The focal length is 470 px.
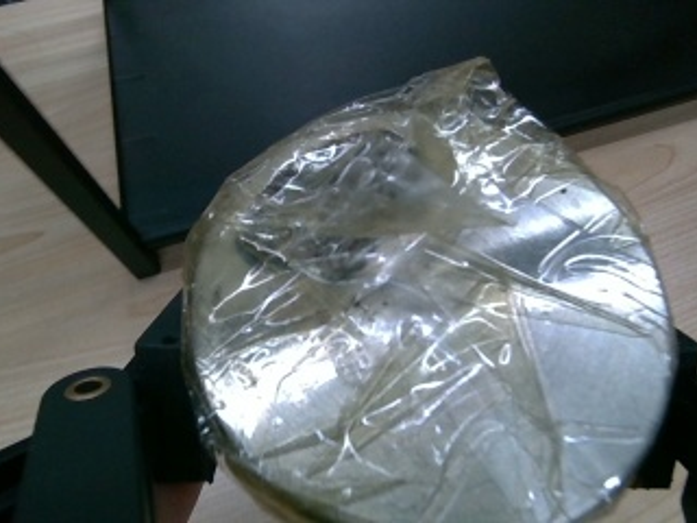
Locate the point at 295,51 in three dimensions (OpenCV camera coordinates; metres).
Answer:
(-0.028, -0.112, 0.251)

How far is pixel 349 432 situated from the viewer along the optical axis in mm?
65

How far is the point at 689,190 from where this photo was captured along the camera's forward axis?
21.2 cm

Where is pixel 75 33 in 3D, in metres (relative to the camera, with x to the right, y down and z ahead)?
(-0.167, -0.139, 0.287)

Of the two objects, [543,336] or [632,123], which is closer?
[543,336]

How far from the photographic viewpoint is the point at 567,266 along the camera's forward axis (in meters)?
0.076

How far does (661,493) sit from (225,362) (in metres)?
0.155

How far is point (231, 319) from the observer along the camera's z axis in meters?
0.075

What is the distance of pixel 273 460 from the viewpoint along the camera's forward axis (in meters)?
0.063

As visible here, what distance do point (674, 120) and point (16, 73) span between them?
35.9cm

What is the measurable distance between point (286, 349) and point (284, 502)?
0.021m

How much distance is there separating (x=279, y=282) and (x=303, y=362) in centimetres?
1.4

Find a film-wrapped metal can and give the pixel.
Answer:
(432, 317)

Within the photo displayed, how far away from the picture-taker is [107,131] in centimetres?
24.4

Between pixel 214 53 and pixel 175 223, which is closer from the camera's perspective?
pixel 175 223

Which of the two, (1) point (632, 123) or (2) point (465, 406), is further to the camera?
(1) point (632, 123)

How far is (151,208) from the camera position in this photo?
0.202 meters

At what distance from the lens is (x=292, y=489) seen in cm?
6.1
